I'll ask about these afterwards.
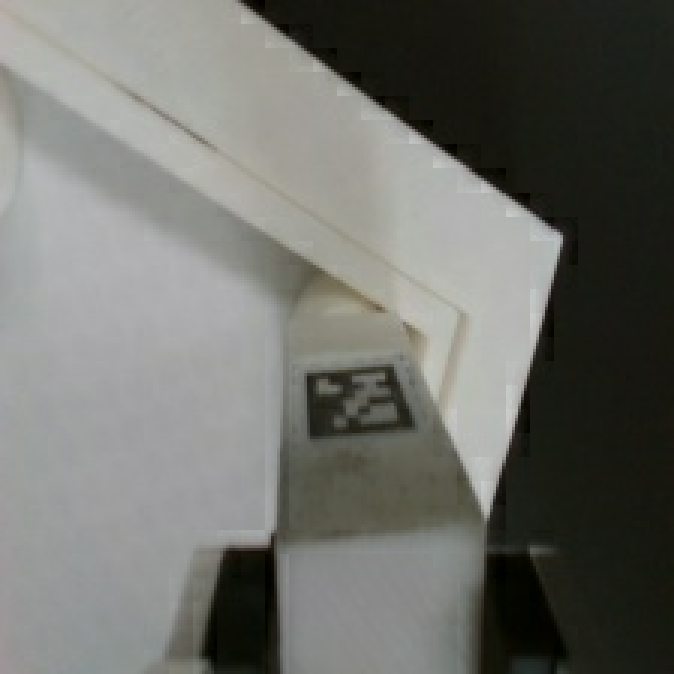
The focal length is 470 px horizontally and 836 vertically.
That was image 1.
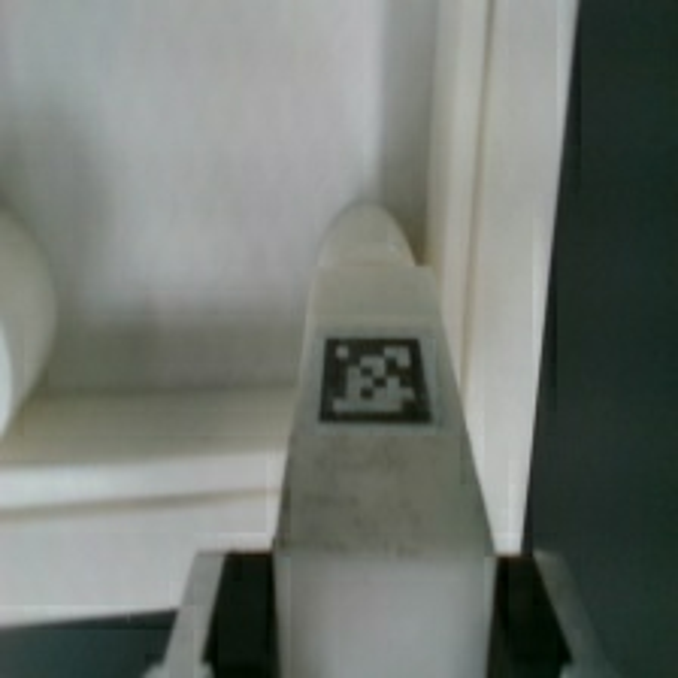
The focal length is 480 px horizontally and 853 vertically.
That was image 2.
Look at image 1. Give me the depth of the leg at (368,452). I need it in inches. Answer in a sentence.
Along the camera's viewing axis, the leg at (368,452) is 3.0 inches out.
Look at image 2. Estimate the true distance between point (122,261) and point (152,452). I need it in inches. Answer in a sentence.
Point (122,261) and point (152,452) sit about 1.4 inches from each other.
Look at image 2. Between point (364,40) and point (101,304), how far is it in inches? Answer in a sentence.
The real-world distance between point (101,304) and point (364,40) is approximately 3.7 inches.
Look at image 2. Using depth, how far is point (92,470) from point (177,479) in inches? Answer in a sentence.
The real-world distance between point (92,470) and point (177,479) is approximately 0.9 inches.
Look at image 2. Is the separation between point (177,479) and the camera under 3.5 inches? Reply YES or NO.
NO.
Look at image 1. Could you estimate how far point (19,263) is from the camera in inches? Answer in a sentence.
The distance from the camera to point (19,263) is 5.6 inches.
